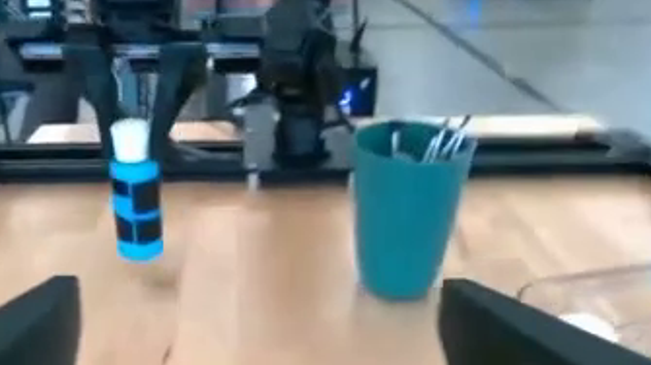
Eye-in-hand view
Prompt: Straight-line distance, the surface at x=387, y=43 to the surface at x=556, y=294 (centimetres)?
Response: 433.0 centimetres

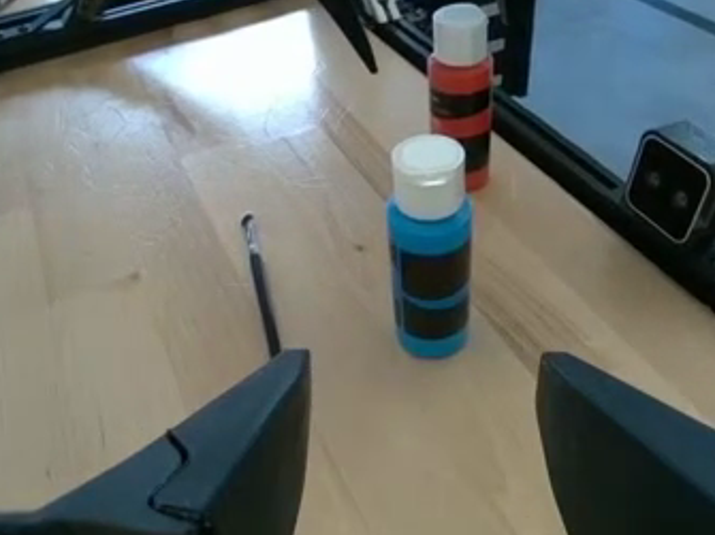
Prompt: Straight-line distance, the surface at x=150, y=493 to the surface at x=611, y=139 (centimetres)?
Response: 189.6 centimetres

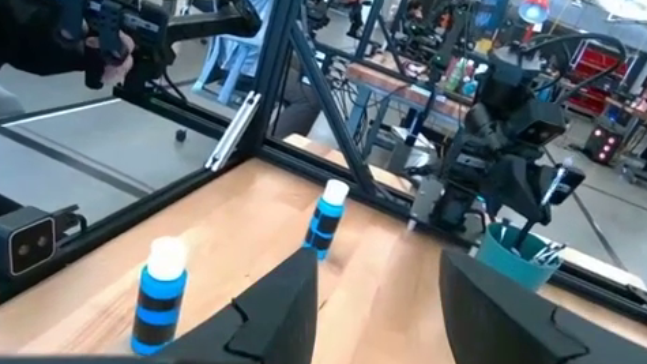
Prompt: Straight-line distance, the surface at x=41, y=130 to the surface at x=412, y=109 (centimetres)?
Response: 189.6 centimetres

